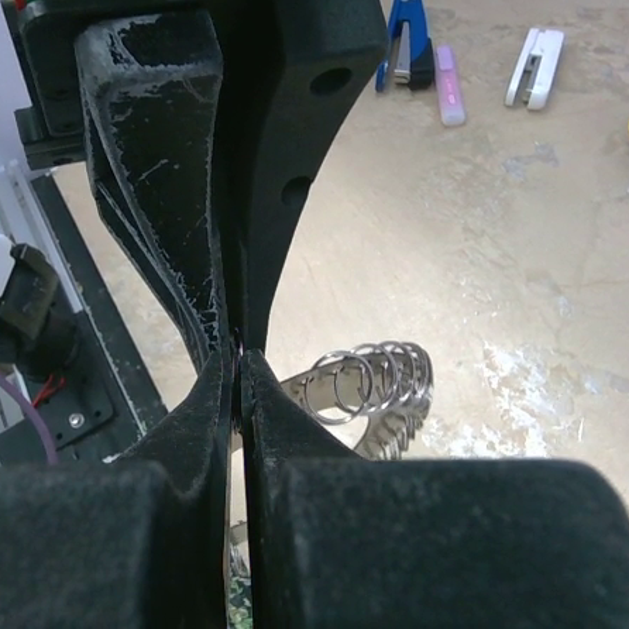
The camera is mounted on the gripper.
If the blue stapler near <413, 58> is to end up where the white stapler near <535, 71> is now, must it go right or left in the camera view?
Right.
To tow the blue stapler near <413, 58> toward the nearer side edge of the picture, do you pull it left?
No.
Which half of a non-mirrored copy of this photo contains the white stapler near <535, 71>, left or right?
Right.
